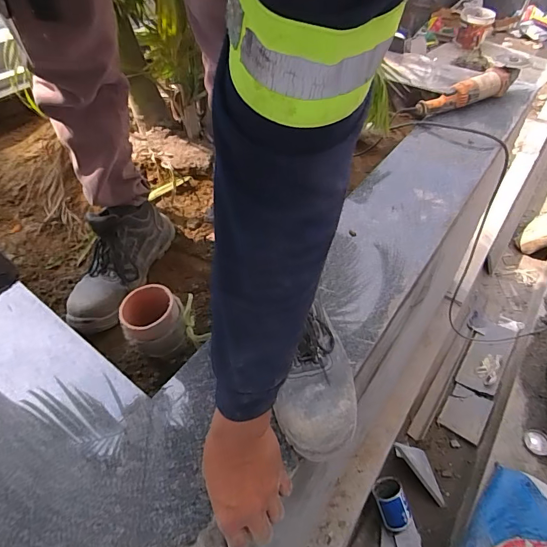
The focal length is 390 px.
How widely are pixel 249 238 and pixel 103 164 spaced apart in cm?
50.2

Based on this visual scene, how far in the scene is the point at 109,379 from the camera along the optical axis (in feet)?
1.927

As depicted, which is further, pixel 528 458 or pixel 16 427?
pixel 528 458

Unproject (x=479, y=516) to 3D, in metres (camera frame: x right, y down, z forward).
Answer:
(0.687, 0.795, 1.331)

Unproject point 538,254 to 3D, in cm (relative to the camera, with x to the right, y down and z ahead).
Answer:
(158.9, -12.5, 222.5)

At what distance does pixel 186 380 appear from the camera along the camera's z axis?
0.581 m

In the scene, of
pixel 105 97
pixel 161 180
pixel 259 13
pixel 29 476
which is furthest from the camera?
pixel 161 180

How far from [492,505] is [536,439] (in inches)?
12.97

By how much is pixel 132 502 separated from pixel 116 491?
0.082ft

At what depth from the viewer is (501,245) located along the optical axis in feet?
7.995

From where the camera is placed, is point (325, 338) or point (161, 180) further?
point (161, 180)

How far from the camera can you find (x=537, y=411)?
154.7cm

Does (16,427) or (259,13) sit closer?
(259,13)

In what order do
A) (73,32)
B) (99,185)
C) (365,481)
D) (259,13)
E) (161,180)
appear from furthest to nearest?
(365,481), (161,180), (99,185), (73,32), (259,13)

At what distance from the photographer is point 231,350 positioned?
1.036ft

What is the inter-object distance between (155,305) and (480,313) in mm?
1961

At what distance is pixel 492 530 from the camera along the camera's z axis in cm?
129.6

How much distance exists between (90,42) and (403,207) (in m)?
0.612

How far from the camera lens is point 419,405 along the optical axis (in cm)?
175.2

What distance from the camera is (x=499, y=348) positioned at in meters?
1.864

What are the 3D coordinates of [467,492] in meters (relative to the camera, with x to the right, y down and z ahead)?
(0.745, 0.825, 1.528)

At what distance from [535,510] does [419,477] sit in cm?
38.1

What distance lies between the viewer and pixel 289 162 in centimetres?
20.7
